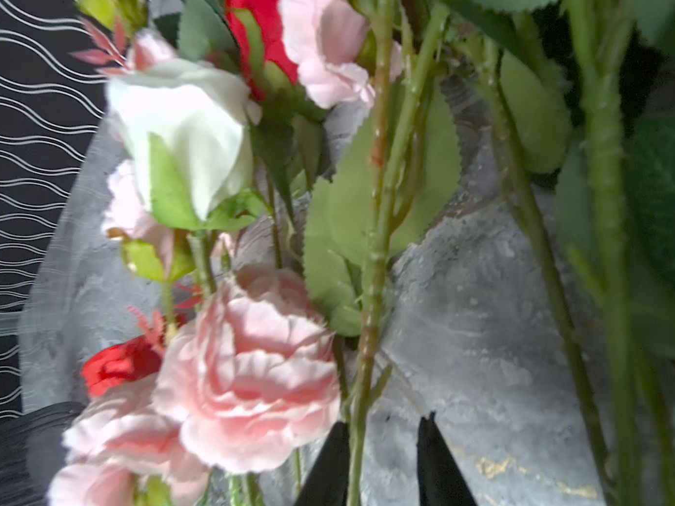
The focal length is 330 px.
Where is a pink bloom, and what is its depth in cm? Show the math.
Position in the image: (248, 376)
Edge pixels: (177, 421), (323, 325)
Apparent size = √((323 − 177)² + (421 − 325)²) = 175 px
Real size ≈ 5.9 cm
Distance = focal length × real size / apparent size = 330 × 5.9 / 175 = 11.1 cm
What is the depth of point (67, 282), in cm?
44.1
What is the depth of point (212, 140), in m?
0.116
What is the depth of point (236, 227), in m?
0.137
